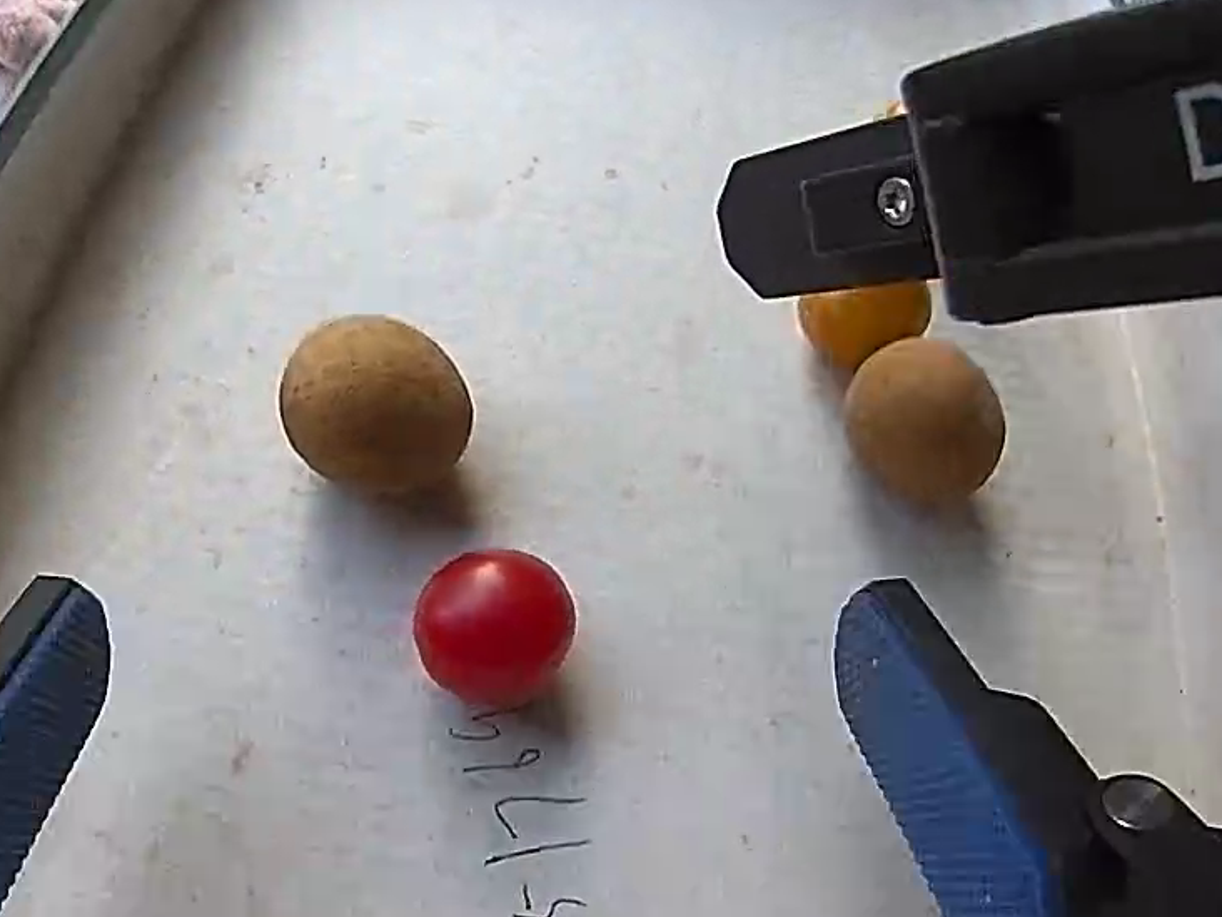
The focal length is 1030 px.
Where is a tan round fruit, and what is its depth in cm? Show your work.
Position in the image: (379, 413)
Endpoints: (284, 374), (470, 436)
Size in pixels = sqrt((470 - 284)^2 + (436 - 374)^2) = 196 px
Actual size ≈ 2.7 cm
Depth = focal length * actual size / size in pixels = 1030 * 2.7 / 196 = 14.2 cm
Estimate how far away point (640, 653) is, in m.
0.136
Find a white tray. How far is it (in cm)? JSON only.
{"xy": [444, 50], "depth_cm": 21.2}
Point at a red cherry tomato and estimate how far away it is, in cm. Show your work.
Position in the image: (491, 623)
Endpoints: (413, 628), (573, 628)
Size in pixels = 573 - 413 = 160 px
Actual size ≈ 2.0 cm
Depth = focal length * actual size / size in pixels = 1030 * 2.0 / 160 = 12.9 cm
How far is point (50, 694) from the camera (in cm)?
9.5
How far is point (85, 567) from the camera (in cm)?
14.2
